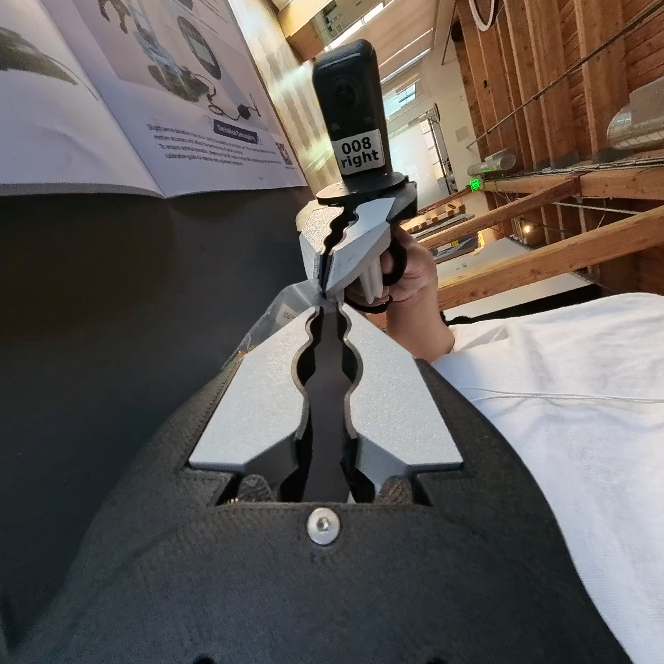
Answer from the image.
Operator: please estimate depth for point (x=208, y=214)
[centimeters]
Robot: 15.6
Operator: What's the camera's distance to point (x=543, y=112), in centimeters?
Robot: 412.8
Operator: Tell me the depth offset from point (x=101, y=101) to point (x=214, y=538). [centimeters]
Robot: -6.5
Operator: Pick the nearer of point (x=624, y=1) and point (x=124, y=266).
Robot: point (x=124, y=266)
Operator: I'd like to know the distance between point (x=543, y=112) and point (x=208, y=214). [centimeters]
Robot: 601.8
